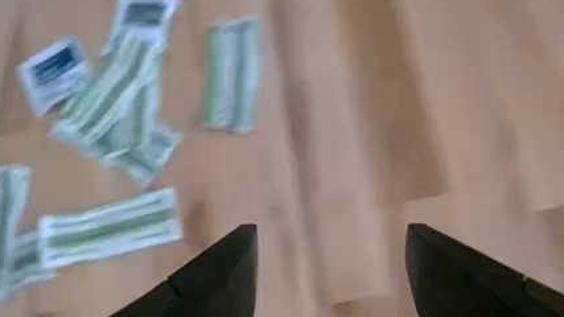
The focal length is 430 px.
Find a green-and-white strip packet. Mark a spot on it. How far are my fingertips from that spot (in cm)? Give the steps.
Where the fingertips would meet: pixel (335, 240), depth: about 10.9 cm
Green-and-white strip packet: pixel (132, 225), depth: about 27.5 cm
Ahead = object depth - fingertip depth = 27.5 - 10.9 = 16.6 cm
Right of the fingertips: about -11.3 cm
Down from the fingertips: about 1.8 cm
Total distance = sqrt(ahead^2 + right^2 + down^2) = sqrt(16.6^2 + (-11.3)^2 + 1.8^2) = 20.2 cm
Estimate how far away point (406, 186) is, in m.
0.254
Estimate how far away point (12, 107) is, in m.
0.313
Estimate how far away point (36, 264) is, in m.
0.277
